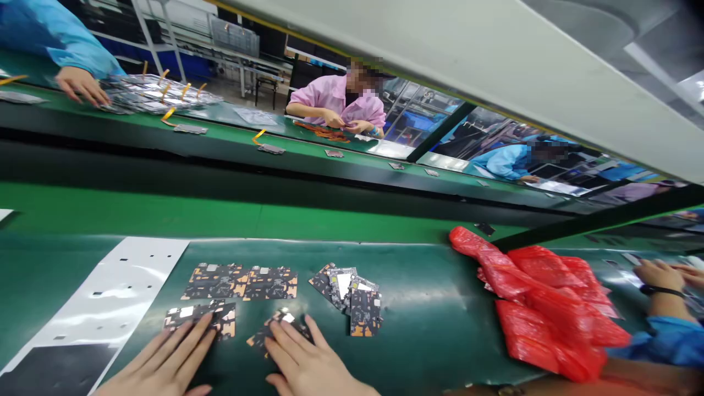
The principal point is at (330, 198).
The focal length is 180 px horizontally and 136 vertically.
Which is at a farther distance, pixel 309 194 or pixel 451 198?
pixel 451 198

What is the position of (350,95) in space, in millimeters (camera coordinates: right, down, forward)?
(141, -946, 1207)

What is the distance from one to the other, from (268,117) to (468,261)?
120.4 cm

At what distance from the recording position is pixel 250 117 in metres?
0.841

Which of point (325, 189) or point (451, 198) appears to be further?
point (451, 198)

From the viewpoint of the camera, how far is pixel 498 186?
50.98 inches

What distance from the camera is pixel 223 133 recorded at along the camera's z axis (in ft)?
2.251

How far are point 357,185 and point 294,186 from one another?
0.797 ft

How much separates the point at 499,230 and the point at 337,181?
2.590 ft

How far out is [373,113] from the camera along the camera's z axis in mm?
1058

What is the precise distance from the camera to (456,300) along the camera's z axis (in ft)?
1.474

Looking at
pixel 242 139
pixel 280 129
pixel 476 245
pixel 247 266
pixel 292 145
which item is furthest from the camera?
pixel 280 129

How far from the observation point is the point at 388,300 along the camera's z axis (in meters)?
0.390

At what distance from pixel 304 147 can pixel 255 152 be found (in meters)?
0.226

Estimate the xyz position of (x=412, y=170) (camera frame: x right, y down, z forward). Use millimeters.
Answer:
(473, -220, 1006)

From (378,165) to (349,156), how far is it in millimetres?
165

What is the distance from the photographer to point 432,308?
1.344 feet

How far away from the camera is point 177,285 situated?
300 millimetres

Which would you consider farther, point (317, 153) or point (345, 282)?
point (317, 153)

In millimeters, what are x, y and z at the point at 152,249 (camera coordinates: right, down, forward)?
(-711, 267, 701)

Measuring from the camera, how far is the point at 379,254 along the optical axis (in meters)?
0.471

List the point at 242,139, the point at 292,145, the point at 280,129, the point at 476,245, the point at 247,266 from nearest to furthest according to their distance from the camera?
the point at 247,266
the point at 476,245
the point at 242,139
the point at 292,145
the point at 280,129

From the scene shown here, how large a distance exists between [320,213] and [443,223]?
495 mm
